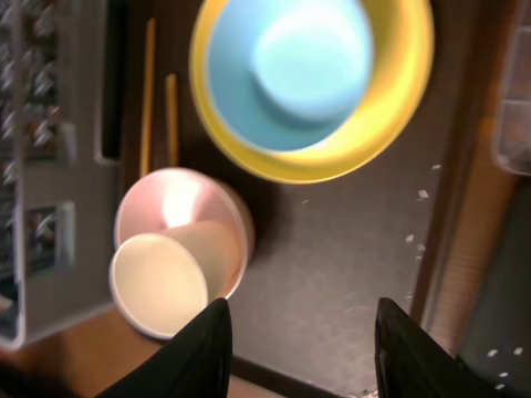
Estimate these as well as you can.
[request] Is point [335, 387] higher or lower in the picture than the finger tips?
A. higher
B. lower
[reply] B.
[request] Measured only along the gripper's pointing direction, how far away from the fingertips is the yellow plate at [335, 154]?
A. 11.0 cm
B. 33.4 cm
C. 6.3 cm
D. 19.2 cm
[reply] D.
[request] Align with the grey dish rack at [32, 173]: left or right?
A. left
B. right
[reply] A.
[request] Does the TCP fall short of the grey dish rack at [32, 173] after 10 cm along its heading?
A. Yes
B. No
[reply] A.
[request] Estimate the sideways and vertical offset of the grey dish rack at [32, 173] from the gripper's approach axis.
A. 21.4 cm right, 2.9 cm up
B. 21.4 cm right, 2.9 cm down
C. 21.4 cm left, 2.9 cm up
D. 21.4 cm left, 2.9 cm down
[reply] D.
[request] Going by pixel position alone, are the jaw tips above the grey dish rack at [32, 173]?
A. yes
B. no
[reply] B.
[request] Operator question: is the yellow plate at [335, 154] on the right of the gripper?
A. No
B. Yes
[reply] B.
